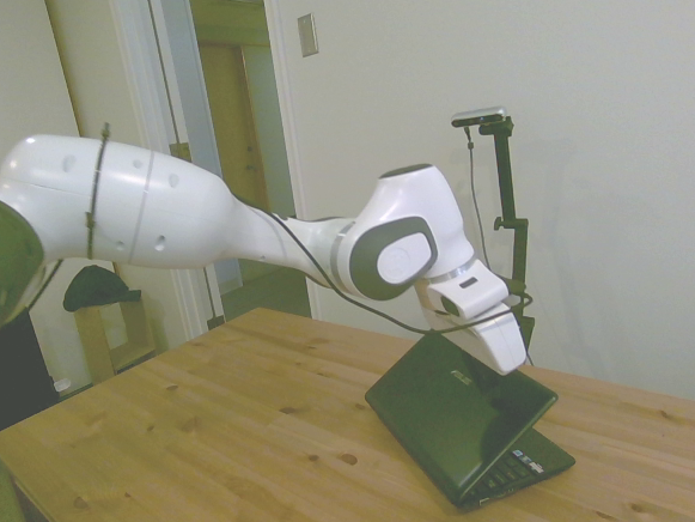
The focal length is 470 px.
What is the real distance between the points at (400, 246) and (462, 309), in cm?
10.5
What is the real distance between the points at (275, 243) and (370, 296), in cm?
13.9
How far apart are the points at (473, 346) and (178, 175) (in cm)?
40.8
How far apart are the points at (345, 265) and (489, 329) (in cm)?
18.1
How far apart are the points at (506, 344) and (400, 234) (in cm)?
17.8
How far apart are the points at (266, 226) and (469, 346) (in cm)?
30.3
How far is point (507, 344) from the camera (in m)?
0.539
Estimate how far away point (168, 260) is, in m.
0.434
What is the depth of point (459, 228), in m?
0.568
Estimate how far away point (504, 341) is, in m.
0.538
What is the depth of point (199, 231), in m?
0.428
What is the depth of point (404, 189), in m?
0.544
